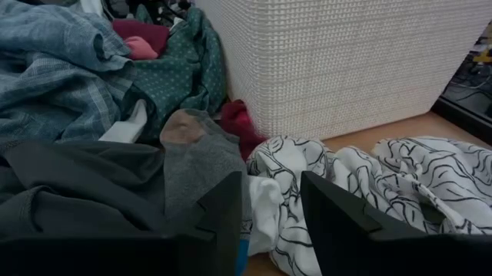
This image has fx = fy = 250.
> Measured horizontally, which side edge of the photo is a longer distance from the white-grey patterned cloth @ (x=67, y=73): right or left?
right
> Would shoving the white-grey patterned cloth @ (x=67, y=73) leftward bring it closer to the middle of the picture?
no
